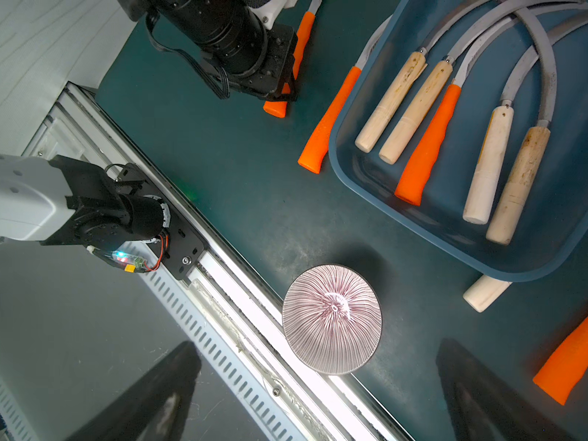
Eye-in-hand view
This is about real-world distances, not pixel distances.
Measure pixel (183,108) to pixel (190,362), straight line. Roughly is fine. 0.41 m
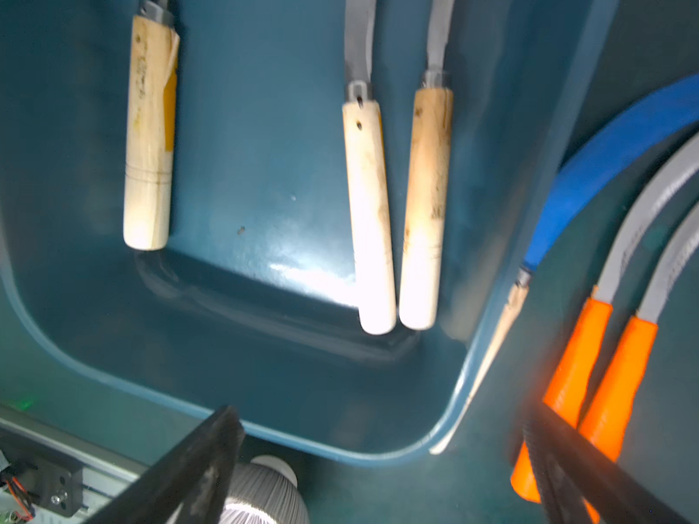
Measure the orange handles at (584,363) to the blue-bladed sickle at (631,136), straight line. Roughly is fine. 0.12 m
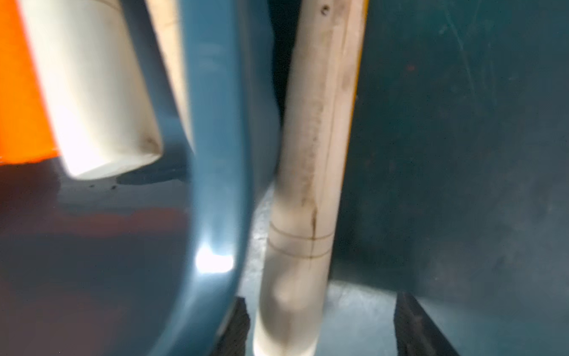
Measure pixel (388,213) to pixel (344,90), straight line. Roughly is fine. 0.05 m
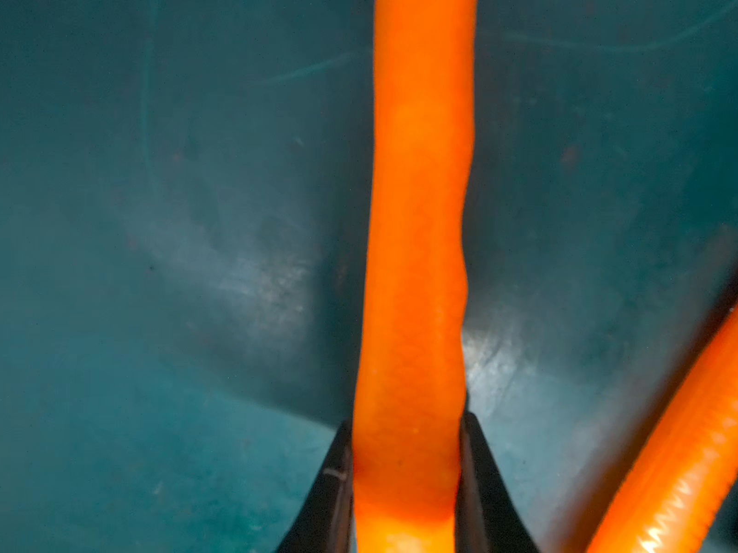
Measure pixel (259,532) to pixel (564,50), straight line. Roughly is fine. 0.17 m
